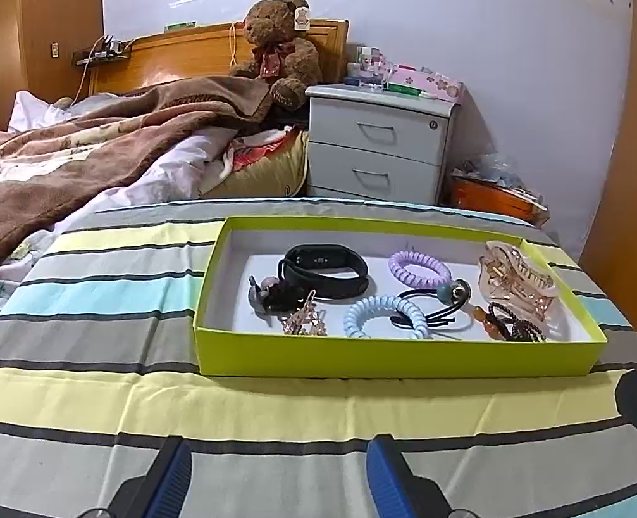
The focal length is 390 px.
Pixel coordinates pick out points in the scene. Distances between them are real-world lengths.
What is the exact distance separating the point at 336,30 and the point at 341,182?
2.174 ft

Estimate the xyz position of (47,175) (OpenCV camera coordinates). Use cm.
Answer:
(-61.9, -23.2, 74.3)

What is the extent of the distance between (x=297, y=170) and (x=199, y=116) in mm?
343

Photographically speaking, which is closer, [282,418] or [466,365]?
[282,418]

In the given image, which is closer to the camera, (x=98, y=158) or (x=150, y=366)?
(x=150, y=366)

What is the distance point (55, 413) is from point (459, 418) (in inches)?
9.06

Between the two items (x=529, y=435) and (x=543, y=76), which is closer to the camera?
(x=529, y=435)

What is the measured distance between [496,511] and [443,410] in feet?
0.217

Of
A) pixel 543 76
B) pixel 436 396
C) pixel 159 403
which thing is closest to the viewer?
pixel 159 403

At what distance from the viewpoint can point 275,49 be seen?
117.7 cm

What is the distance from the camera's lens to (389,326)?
0.256m

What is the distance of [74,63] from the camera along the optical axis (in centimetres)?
166.5

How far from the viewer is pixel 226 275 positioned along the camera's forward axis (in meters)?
0.291

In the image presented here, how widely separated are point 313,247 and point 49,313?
0.213m

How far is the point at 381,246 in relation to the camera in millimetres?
339

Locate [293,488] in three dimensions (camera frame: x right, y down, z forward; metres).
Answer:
(-0.010, 0.101, 0.152)

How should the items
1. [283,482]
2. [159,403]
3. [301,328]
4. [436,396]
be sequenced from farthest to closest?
[301,328]
[436,396]
[159,403]
[283,482]

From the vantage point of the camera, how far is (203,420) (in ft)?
0.589

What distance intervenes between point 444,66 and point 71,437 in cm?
152.5

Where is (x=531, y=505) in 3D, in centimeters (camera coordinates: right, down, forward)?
(11.3, 11.5, 14.6)

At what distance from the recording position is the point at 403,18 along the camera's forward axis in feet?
4.143

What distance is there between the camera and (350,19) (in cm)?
133.8

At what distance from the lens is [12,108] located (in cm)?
156.7
